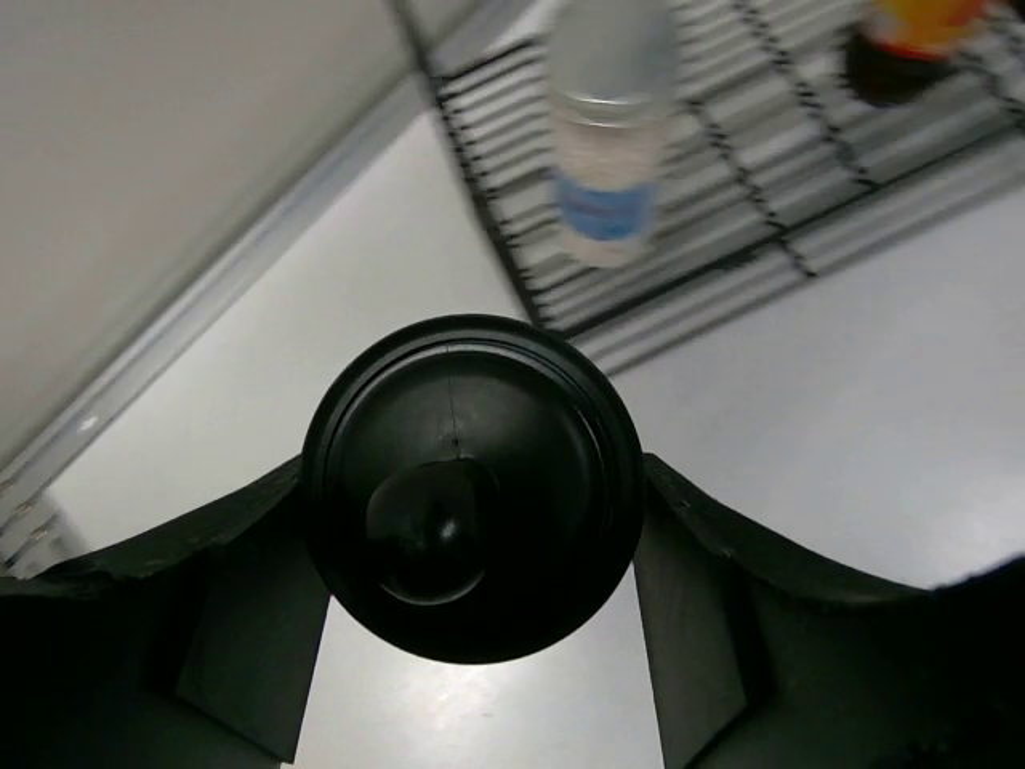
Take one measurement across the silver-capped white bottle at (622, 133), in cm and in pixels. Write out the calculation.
Physical span ≈ 4.8 cm
Opposite edges: (553, 133), (668, 133)
Span in the image = 668 - 553 = 115 px
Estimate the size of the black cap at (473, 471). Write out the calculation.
Physical span ≈ 6.4 cm
Opposite edges: (473, 316), (473, 662)
Span in the image = 662 - 316 = 346 px
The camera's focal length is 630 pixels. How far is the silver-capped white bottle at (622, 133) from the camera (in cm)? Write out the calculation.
Distance = focal length × physical span / span in the image = 630 × 4.8 / 115 = 26.3 cm
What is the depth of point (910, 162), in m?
0.513
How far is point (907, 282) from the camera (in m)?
0.492
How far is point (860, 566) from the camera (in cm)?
44.9
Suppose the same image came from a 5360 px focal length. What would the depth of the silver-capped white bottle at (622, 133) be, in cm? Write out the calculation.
Distance = focal length × physical span / span in the image = 5360 × 4.8 / 115 = 223.7 cm
